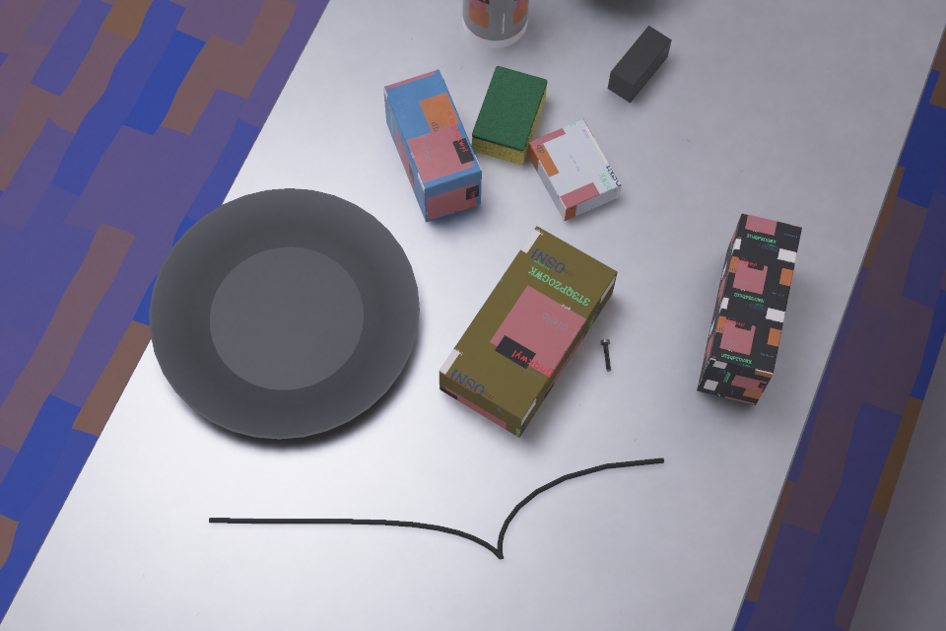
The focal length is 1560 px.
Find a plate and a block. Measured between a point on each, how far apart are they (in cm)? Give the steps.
Plate: at (284, 314), depth ≈ 154.2 cm
Block: at (639, 64), depth ≈ 161.3 cm
Gap in the image plane ≈ 44.2 cm
Depth gap = 161.3 - 154.2 = 7.1 cm
Total distance = √(gap in the image plane² + depth gap²) = √(44.2² + 7.1²) = 44.8 cm
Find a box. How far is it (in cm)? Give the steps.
Location: (750, 310)
Opposite edges: (731, 398), (769, 220)
Size in pixels = √((769 - 731)² + (398 - 220)²) = 182 px
Actual size ≈ 17.5 cm
Distance from the camera = focal length · actual size / size in pixels = 1560 · 17.5 / 182 = 150.0 cm
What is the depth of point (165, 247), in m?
2.317
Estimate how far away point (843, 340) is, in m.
2.272
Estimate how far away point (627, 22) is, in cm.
167.4
